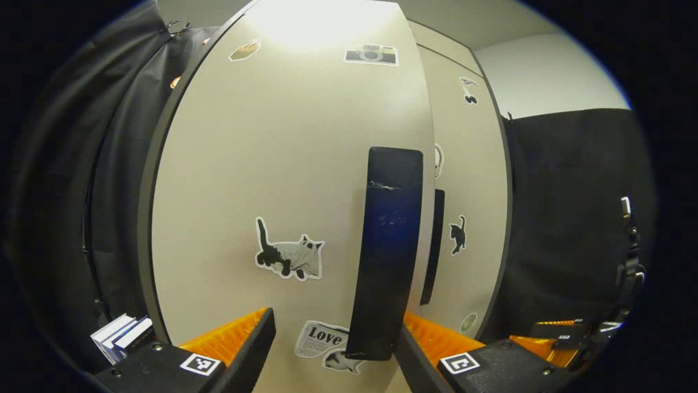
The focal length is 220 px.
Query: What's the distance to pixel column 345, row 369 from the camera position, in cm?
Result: 12.5 cm.
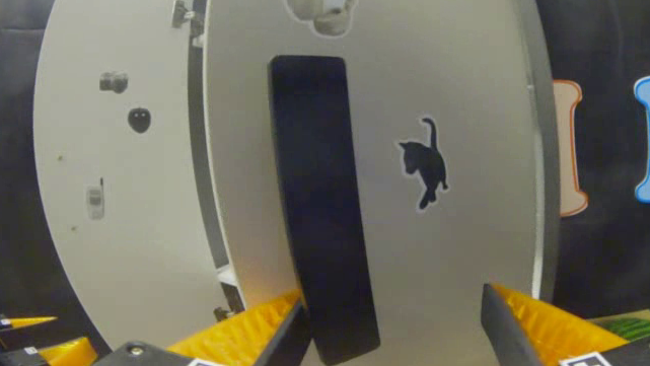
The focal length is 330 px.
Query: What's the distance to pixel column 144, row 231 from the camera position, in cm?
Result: 41.5 cm.
